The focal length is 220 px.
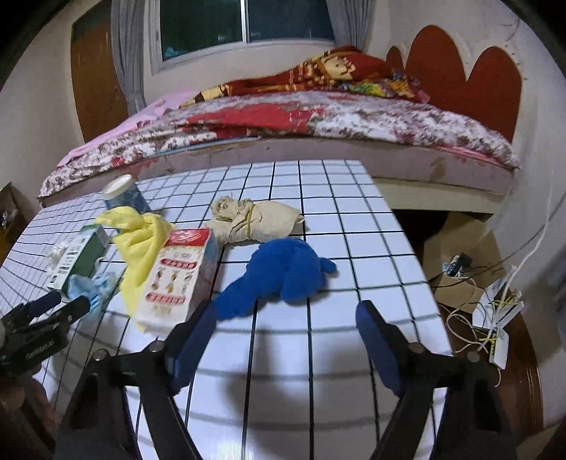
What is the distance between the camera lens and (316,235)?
244mm

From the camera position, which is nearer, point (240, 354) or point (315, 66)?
point (240, 354)

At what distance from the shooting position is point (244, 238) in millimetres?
232

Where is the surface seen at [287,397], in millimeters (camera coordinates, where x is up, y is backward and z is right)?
(-108, -124, 1)

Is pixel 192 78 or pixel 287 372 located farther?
pixel 192 78

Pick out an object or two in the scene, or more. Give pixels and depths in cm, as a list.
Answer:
- red-and-white carton (180, 280): 16.4 cm
- yellow cloth (142, 244): 20.2 cm
- cardboard box (460, 269): 64.0 cm
- bed (318, 120): 41.2 cm
- blue fuzzy cloth (283, 272): 16.0 cm

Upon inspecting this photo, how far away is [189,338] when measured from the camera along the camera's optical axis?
7.7 cm

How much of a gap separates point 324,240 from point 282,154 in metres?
0.289

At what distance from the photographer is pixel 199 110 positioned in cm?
62.1

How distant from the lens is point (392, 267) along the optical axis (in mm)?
200

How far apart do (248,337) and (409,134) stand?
0.526 metres

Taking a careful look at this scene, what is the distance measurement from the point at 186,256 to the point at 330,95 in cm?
90.5

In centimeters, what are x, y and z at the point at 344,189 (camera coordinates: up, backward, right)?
(8.1, -31.1, 8.9)

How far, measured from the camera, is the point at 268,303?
0.607ft

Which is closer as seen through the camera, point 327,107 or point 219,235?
point 219,235

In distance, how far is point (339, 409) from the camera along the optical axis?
0.374 feet

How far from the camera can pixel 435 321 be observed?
15.0cm

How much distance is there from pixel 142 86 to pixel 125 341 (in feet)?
7.312
